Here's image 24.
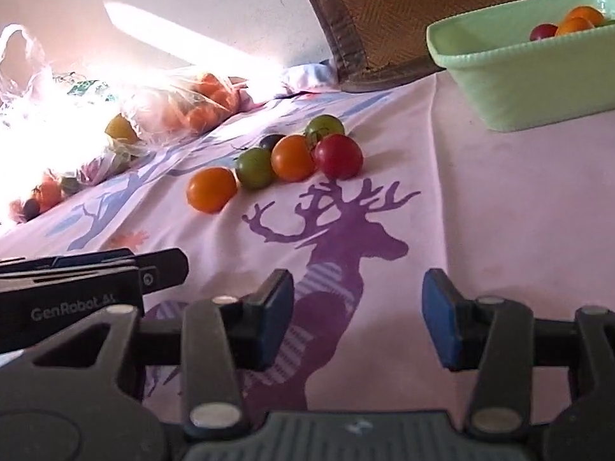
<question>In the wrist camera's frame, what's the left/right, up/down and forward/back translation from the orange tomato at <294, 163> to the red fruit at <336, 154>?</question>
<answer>3cm to the right, 1cm up and 2cm back</answer>
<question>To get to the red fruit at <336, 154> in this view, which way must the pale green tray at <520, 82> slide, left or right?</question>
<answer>left</answer>
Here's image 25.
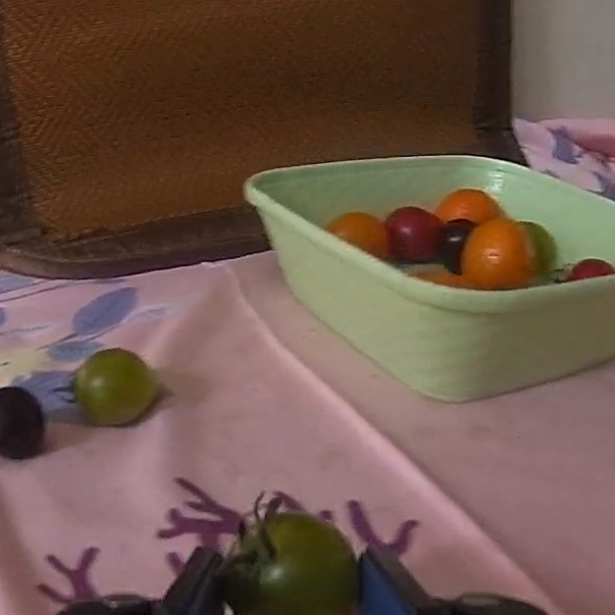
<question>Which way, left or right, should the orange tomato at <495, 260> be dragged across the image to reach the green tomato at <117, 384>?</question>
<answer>left</answer>
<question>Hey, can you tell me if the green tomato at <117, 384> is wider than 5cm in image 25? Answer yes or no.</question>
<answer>no</answer>
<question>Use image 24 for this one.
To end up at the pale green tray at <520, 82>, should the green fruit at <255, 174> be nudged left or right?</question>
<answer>right</answer>
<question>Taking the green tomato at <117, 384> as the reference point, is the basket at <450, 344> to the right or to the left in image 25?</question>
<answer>right</answer>
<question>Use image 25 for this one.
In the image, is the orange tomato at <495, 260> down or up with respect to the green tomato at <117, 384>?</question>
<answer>up</answer>
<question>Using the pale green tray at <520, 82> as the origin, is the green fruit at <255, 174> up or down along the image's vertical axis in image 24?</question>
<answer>down</answer>
